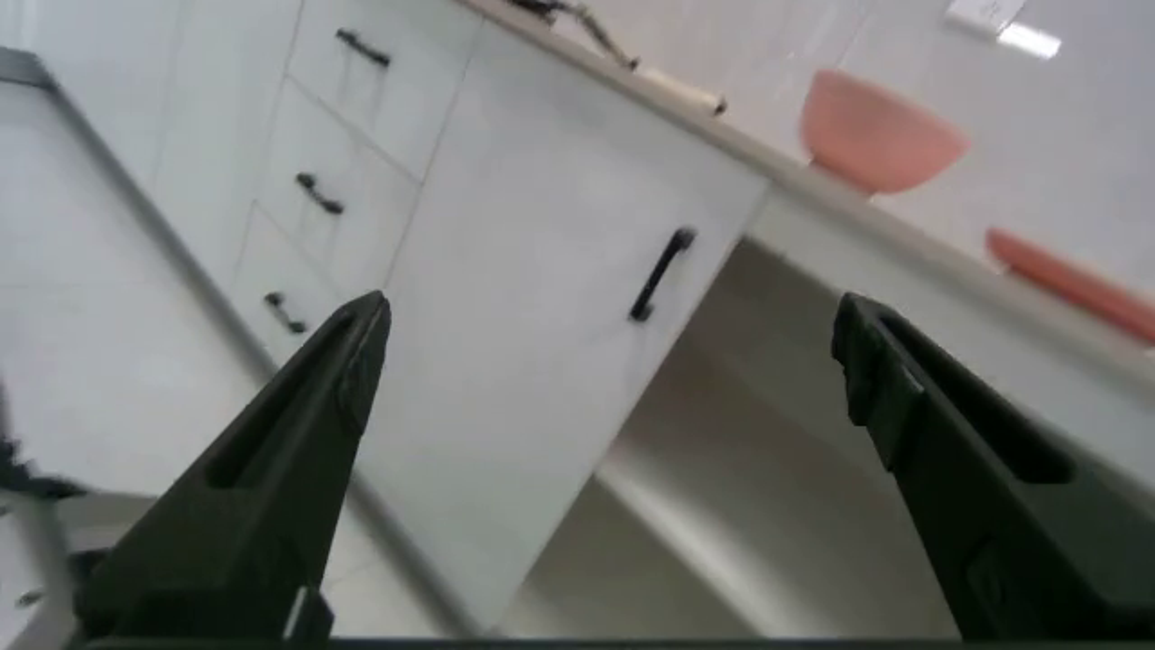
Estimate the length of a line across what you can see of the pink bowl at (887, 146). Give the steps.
True size ~ 12.5 cm
Edges: (806, 103), (937, 173)
Size in pixels = sqrt((937 - 806)**2 + (173 - 103)**2) = 149 px
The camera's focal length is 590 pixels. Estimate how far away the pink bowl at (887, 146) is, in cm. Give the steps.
Depth = focal length * true size / size in pixels = 590 * 12.5 / 149 = 49.5 cm
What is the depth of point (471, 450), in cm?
75.7
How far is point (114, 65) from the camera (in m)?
1.368
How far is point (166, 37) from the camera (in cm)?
118.2
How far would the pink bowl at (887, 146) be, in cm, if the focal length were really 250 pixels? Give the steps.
Depth = focal length * true size / size in pixels = 250 * 12.5 / 149 = 21.0 cm
